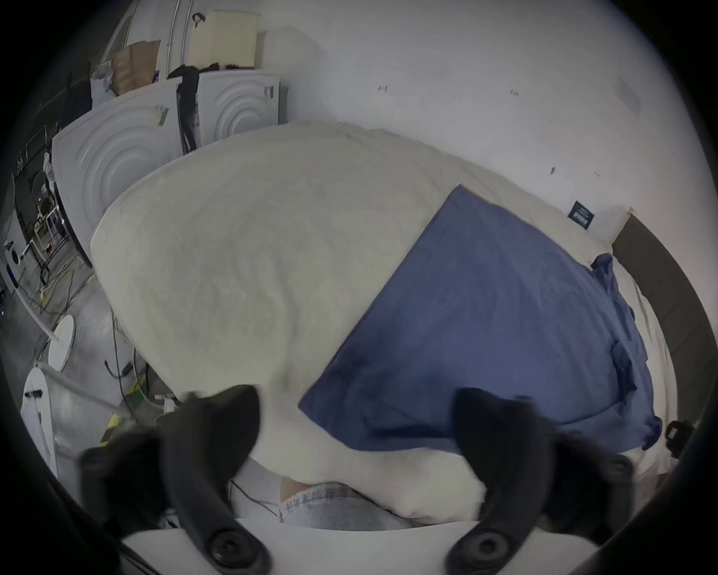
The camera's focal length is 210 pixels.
Camera-wise, pixel <320, 192> or pixel <505, 157>, which is closer? Return JSON. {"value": "pixel <320, 192>"}
How far off is pixel <320, 192> from pixel <505, 157> in cm? Return JSON. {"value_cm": 106.6}
the depth at pixel <450, 357> in cm? Return JSON. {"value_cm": 16.4}
Report the point-to-point distance between pixel <289, 346> and pixel <231, 152>. Report lengths in cm. Return JSON. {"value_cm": 59.1}
